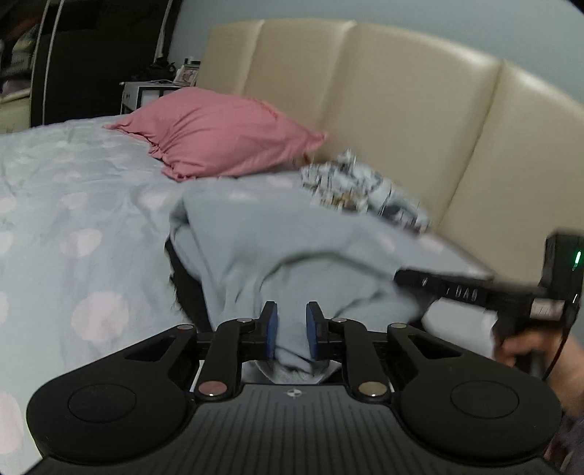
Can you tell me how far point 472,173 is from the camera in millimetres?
553

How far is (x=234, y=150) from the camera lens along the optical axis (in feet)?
1.999

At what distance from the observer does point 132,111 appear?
3.941ft

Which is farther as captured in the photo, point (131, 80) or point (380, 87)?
point (131, 80)

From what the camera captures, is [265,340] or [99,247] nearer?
[265,340]

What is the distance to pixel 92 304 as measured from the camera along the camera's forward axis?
0.781ft

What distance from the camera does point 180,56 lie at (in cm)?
151.4

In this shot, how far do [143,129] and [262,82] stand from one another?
0.502 m

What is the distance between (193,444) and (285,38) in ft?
3.704

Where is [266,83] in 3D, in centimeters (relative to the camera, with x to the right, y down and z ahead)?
(-11.0, -63.5, 94.0)

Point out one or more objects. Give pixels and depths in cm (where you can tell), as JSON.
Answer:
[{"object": "crumpled printed white garment", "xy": [361, 190], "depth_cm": 65.6}, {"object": "light blue garment", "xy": [277, 240]}, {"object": "beige headboard", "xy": [401, 91], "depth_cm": 61.9}, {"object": "pink pillow", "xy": [218, 135], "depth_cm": 59.6}]

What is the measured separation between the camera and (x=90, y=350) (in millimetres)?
196

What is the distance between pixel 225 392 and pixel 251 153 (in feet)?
2.109

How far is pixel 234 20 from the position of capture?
1.078 metres

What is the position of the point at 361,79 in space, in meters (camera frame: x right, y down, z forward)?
(0.199, -0.489, 0.686)

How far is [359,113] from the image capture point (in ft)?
2.376

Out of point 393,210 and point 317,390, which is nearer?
point 317,390

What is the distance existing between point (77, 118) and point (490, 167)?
230.3cm
